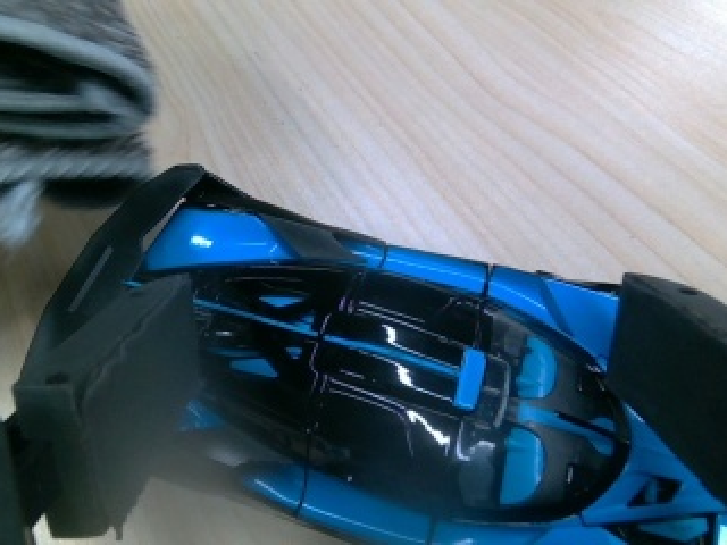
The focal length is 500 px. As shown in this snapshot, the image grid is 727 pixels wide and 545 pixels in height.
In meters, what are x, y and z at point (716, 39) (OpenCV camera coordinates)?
(0.131, -0.086, 0.182)

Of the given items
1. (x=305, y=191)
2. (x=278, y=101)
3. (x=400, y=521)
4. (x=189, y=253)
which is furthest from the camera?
(x=278, y=101)

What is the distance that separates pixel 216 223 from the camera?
0.119m

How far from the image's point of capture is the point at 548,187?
0.505ft

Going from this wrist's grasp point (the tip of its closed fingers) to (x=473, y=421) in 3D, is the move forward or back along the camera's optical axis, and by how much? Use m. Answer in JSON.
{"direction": "back", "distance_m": 0.018}

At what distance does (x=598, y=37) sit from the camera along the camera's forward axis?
0.187 metres

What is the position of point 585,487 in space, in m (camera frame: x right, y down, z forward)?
(0.042, 0.041, 0.094)

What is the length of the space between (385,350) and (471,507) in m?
0.033

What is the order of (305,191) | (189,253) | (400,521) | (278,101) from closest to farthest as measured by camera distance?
1. (400,521)
2. (189,253)
3. (305,191)
4. (278,101)

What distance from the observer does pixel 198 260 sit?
0.383 feet

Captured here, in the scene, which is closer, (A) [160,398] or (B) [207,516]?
(A) [160,398]

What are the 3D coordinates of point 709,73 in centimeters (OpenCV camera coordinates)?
(12.2, -7.0, 17.4)

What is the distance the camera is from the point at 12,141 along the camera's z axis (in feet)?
0.344

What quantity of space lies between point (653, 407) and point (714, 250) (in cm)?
8.5

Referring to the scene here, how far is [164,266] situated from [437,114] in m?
0.107

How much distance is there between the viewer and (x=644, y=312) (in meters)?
0.081

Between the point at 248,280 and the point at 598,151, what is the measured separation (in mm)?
120

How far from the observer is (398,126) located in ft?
0.563

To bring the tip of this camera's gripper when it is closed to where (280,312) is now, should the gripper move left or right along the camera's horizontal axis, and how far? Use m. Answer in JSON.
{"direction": "left", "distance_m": 0.026}

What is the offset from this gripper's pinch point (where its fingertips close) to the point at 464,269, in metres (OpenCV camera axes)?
(0.015, -0.007, 0.002)

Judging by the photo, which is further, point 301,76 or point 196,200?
point 301,76

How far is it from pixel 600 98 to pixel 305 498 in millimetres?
159

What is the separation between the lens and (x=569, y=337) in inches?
4.18

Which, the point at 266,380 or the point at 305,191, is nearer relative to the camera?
the point at 266,380

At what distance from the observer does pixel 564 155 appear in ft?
0.525

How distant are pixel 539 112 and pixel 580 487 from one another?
0.408 feet

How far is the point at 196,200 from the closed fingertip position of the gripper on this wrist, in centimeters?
5.5
